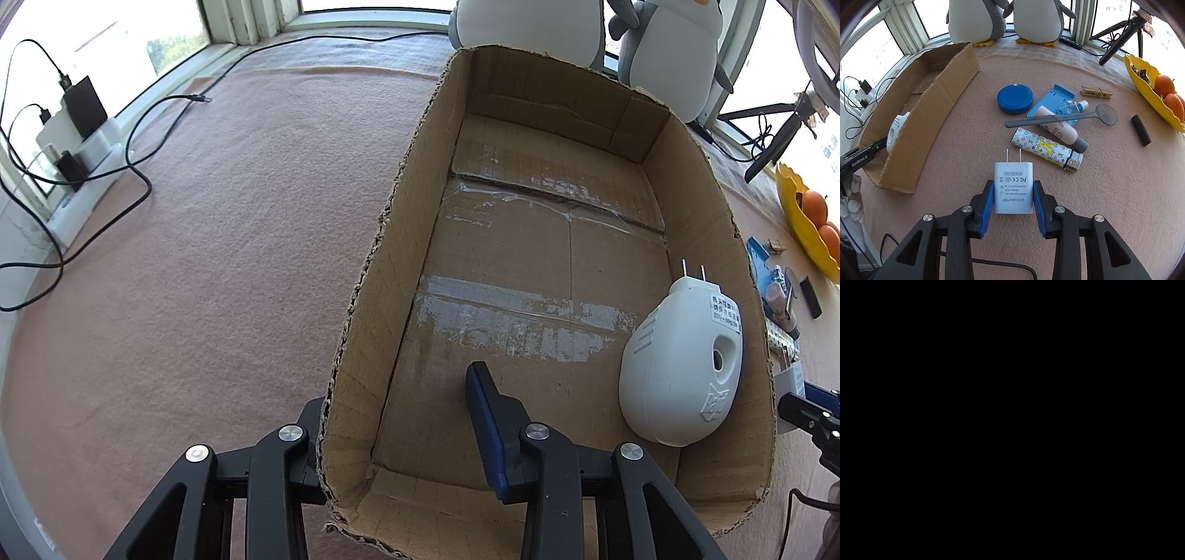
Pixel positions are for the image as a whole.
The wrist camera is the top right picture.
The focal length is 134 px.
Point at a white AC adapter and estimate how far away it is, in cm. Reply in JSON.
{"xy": [1013, 172], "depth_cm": 11.3}
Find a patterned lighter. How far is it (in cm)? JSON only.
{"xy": [1045, 150], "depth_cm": 13.8}
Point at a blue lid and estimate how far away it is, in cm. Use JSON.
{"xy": [1015, 98], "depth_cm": 16.6}
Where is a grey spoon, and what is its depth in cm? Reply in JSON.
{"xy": [1055, 118], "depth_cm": 13.4}
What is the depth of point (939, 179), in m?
0.148
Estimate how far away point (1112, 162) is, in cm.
13.3
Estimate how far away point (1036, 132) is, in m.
0.159
